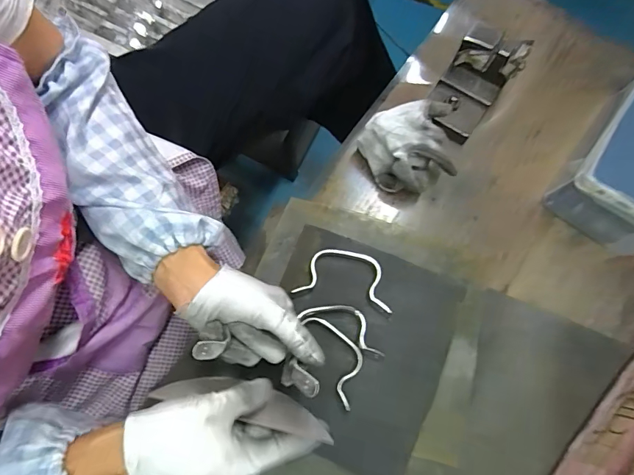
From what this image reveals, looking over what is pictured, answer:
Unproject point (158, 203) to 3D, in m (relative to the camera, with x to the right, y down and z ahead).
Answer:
(-0.136, -0.029, 0.344)

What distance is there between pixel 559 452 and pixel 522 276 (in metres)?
0.166

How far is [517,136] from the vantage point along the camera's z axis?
49.4 centimetres

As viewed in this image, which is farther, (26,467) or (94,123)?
(94,123)

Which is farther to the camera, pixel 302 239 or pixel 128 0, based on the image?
pixel 128 0

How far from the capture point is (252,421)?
12.32 inches

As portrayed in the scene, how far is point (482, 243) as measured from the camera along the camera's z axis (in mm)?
460

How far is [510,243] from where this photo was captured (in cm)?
46.4

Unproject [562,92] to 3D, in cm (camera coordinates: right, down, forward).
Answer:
(28.9, -17.3, 51.5)

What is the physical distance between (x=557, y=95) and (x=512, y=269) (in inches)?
8.78

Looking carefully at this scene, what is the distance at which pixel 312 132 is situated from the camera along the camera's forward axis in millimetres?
1208

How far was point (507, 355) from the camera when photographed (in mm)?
428

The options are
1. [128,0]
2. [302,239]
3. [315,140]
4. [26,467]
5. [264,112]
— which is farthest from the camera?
[315,140]

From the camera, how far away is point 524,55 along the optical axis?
0.432 meters

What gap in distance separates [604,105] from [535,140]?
0.102 m

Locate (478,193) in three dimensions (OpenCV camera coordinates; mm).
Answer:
(178, -49, 476)

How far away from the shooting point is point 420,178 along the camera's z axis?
0.431 meters

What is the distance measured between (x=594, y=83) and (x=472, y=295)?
308mm

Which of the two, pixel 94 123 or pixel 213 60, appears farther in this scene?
pixel 213 60

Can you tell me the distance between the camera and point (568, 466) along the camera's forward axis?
385 millimetres

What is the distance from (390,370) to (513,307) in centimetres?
14.5

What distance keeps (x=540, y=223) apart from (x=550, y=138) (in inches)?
4.21

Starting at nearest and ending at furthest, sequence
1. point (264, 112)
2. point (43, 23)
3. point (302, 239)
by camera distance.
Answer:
1. point (43, 23)
2. point (302, 239)
3. point (264, 112)
